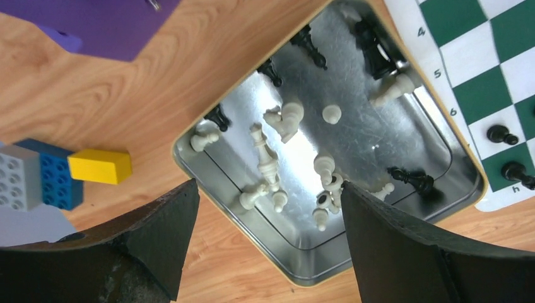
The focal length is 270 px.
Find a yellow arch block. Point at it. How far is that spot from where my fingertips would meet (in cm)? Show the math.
Where the fingertips would meet: at (269, 186), depth ≈ 14.9 cm
Yellow arch block: at (101, 166), depth ≈ 26.7 cm
Forward = object depth - fingertip depth = 26.7 - 14.9 = 11.8 cm
Right of the fingertips ≈ -16.7 cm
Down from the fingertips ≈ -0.5 cm
Total distance = √(forward² + right² + down²) = √(11.8² + (-16.7)² + (-0.5)²) = 20.5 cm
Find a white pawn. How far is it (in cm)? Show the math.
Pixel: (248, 197)
Edge pixels: (241, 203), (268, 191)
Span in the image = √((268 - 241)² + (203 - 191)²) = 30 px
Real span ≈ 2.9 cm
Distance from the camera = focal length × real span / span in the image = 270 × 2.9 / 30 = 26.1 cm
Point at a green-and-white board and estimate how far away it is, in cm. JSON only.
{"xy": [469, 37], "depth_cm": 21.0}
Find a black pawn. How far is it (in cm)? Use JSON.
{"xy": [498, 135], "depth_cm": 22.7}
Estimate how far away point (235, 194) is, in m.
0.267
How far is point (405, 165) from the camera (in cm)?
25.1
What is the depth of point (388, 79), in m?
0.222
